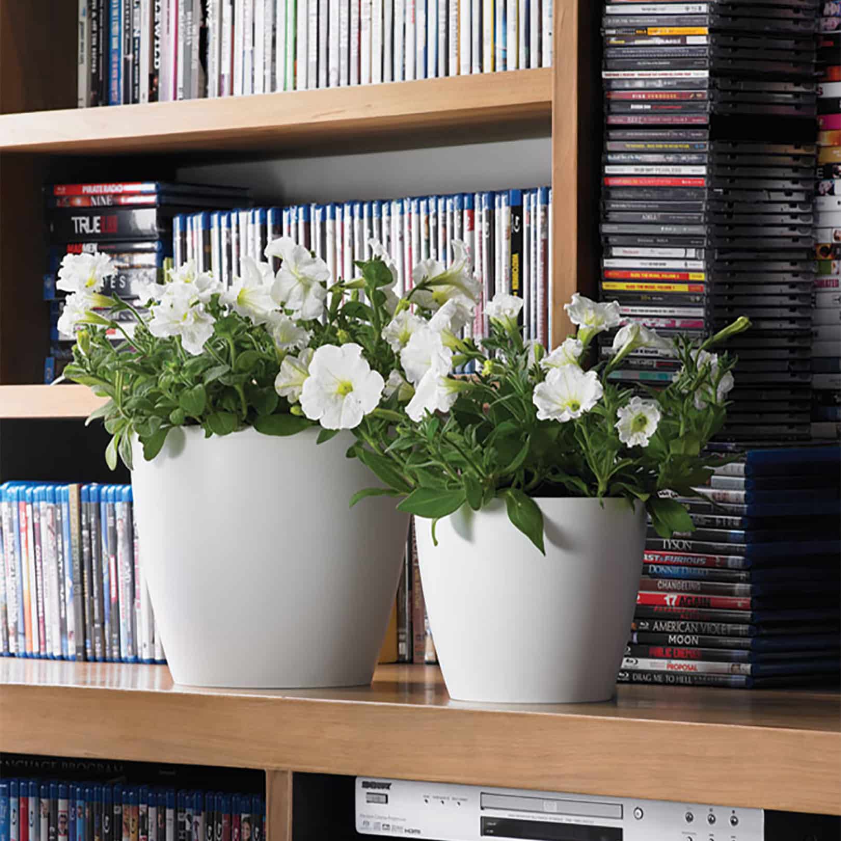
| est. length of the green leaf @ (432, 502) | 0.2ft |
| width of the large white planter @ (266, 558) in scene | 0.7ft |
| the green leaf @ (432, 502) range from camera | 5.6ft |
